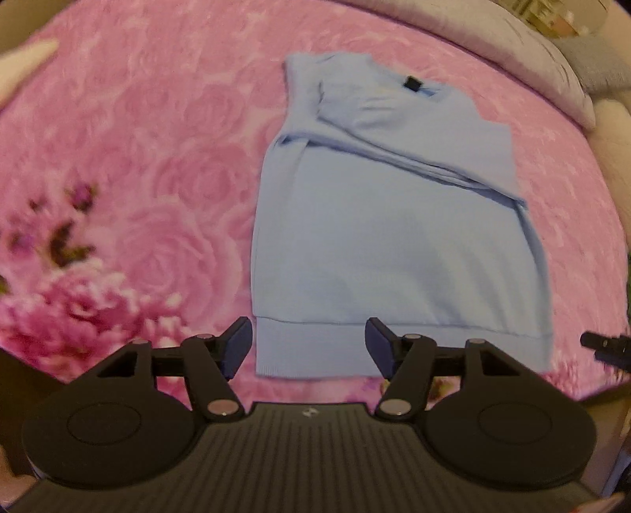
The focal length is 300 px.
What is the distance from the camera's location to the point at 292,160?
334mm

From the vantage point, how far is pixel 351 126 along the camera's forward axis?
0.372 m

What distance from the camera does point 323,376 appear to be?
0.252 m

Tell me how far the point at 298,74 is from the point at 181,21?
1.083 feet

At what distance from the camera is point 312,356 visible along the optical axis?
257mm

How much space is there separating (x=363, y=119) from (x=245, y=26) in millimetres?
346

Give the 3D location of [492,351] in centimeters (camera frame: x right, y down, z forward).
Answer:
(5.9, 3.3, 7.8)

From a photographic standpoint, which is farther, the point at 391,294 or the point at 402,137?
the point at 402,137

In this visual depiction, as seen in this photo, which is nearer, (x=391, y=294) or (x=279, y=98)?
(x=391, y=294)

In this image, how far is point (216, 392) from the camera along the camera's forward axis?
0.064 metres

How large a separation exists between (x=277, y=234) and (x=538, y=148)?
2.331ft

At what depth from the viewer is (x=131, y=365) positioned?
7.6 centimetres

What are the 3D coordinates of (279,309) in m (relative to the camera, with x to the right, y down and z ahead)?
(-0.028, 0.055, 0.265)

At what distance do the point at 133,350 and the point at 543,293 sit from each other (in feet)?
1.662

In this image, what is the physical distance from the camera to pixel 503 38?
59.6cm

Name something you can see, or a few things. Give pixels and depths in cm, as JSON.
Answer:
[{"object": "pale grey pillow", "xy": [513, 47], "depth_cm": 60.4}, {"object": "light blue sweater", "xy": [394, 237], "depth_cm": 32.8}]

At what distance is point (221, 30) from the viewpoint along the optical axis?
44.2 cm

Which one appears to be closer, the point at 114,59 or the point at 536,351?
the point at 536,351
